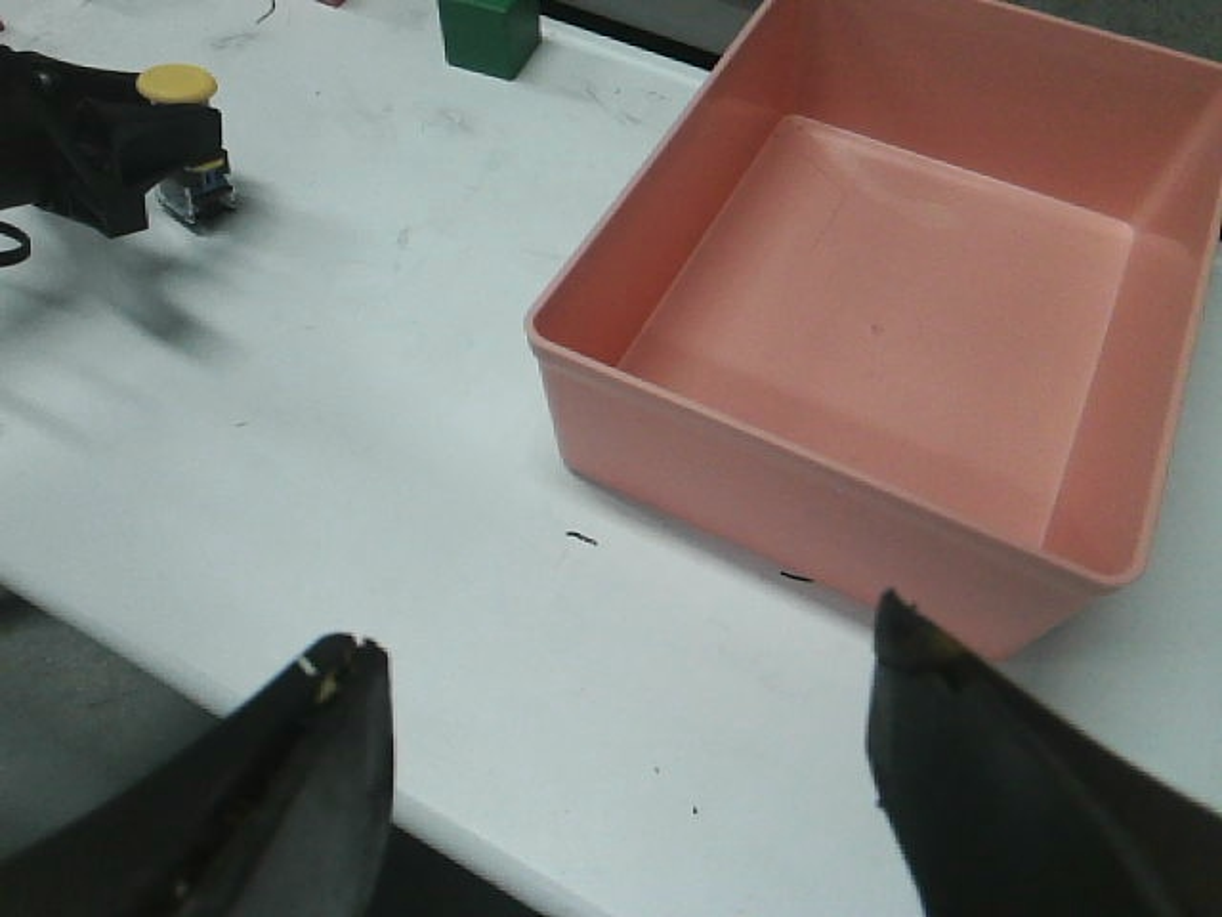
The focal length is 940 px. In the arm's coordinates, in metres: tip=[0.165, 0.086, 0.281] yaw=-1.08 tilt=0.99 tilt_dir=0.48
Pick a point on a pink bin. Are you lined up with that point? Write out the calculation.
Pink bin: at (871, 333)
Going straight down, the gripper lands: below the image
Error right in the image ≈ 0.139 m
Error up in the image ≈ 0.293 m
Image right, in the arm's axes = (cos(yaw), sin(yaw)) = (cos(-1.08), sin(-1.08)) = (0.471, -0.882)
Image up, in the arm's axes = (-sin(yaw), cos(yaw)) = (0.882, 0.471)
Move = error right × image right + error up × image up = 0.139 × (0.471, -0.882) + 0.293 × (0.882, 0.471) = (0.324, 0.015) m
Target = tip + move = (0.165, 0.086) + (0.324, 0.015) = (0.489, 0.101) m
Distance to move = √(0.324² + 0.015²) = 0.324 m
Lined up (within 0.02 m)? 0.324 ≥ 0.02, so no
